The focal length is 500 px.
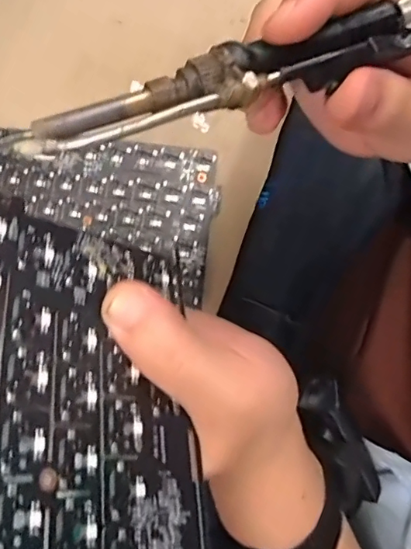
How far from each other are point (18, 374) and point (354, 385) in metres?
0.268

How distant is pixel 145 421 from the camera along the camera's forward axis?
0.611 feet

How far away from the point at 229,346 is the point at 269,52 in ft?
0.362

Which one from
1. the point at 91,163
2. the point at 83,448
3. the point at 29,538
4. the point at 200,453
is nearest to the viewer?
the point at 29,538

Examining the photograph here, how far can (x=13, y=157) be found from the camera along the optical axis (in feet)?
1.115

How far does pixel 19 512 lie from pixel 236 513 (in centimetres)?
14.4

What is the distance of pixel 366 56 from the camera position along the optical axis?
172mm

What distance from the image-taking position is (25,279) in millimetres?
167

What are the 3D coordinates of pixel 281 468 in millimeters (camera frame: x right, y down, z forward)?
(33, 87, 251)

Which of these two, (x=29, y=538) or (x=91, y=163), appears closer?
(x=29, y=538)

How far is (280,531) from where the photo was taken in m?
0.259

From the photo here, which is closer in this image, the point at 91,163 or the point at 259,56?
the point at 259,56

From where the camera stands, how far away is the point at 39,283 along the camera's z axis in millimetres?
170

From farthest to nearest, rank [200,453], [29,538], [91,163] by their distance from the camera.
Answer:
[91,163] → [200,453] → [29,538]

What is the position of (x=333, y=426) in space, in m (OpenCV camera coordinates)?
(0.071, 0.084, 0.309)

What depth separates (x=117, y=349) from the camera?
187 millimetres

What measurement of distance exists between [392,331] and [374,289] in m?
0.050

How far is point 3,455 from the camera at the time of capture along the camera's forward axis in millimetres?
146

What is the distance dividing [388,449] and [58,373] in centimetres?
23.3

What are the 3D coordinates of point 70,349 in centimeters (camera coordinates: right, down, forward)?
(-4.7, 2.5, 17.2)

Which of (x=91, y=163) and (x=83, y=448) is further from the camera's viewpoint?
(x=91, y=163)

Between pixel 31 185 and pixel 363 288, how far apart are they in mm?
269

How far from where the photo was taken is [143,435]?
184mm
